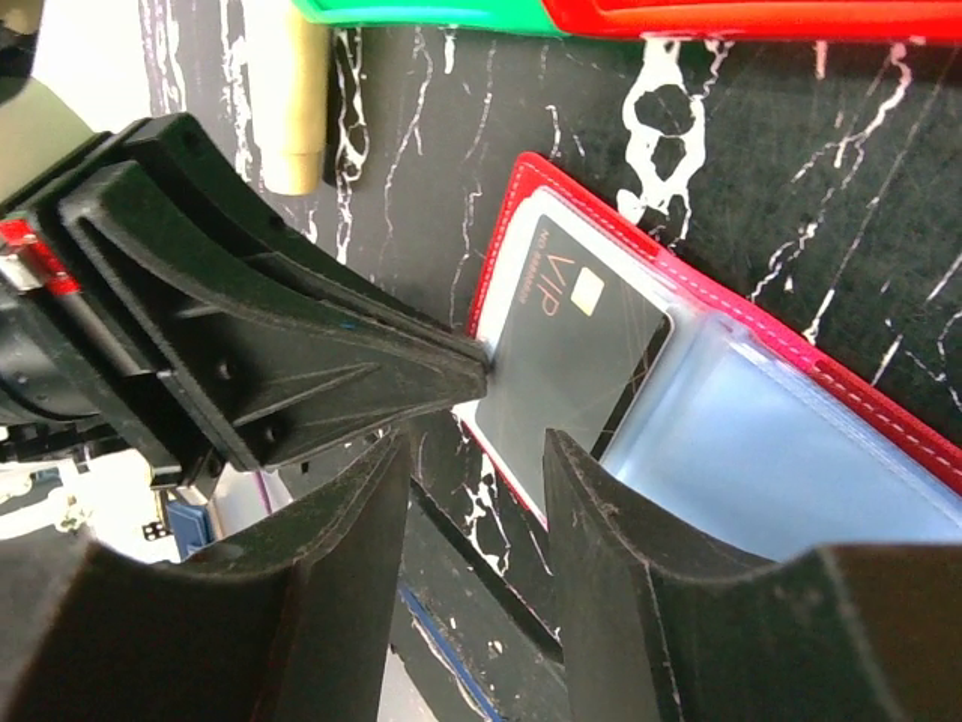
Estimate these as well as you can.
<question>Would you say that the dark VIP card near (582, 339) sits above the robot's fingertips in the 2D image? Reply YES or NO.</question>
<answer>YES</answer>
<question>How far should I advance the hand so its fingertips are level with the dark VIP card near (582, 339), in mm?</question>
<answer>31 mm</answer>
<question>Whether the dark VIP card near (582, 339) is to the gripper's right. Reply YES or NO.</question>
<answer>YES</answer>
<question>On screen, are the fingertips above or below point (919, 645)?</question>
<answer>above</answer>
